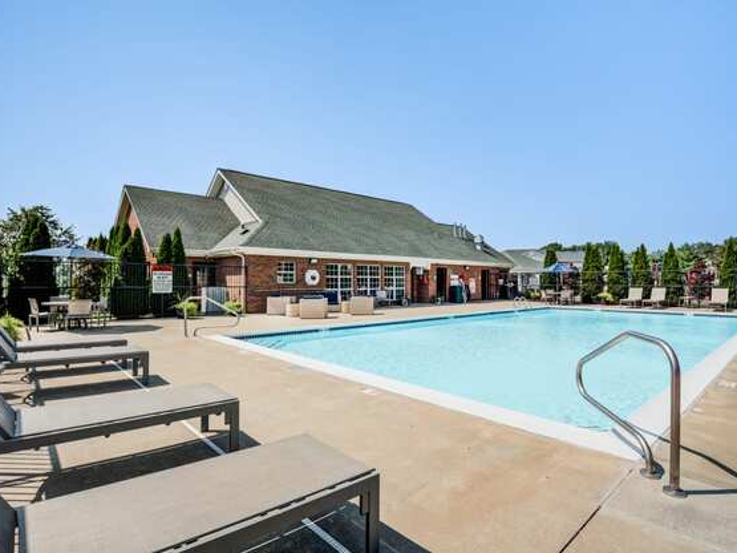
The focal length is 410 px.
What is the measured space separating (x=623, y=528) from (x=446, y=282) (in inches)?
915

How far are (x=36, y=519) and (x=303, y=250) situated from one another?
16.6 metres

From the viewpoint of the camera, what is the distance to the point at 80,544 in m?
1.60

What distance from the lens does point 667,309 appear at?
20711mm

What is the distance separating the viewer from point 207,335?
33.6ft

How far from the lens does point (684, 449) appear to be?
3.48 meters

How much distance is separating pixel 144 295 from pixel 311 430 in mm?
13682

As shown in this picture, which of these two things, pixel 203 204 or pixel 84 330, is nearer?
pixel 84 330

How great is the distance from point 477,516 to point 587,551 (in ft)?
2.00

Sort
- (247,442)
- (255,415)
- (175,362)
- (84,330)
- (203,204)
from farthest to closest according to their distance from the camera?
(203,204)
(84,330)
(175,362)
(255,415)
(247,442)

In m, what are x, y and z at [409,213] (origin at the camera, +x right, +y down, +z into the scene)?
(3.13, -4.78, 30.78)

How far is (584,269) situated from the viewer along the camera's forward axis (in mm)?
24705

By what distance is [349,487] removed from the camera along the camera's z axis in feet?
6.84

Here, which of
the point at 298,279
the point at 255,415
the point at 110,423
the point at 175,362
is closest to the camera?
the point at 110,423

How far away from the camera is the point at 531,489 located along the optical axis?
9.29ft

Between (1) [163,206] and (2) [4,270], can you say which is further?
(1) [163,206]

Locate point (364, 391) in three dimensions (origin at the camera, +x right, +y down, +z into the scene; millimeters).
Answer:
(-50, 1503, 5329)

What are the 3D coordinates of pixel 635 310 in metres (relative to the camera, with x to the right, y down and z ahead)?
(13.08, 1.65, 19.78)

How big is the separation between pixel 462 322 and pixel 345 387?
454 inches

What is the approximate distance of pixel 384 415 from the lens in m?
4.43

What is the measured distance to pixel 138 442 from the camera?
3772 millimetres

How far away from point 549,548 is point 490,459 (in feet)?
3.69

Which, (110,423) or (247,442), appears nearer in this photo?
(110,423)
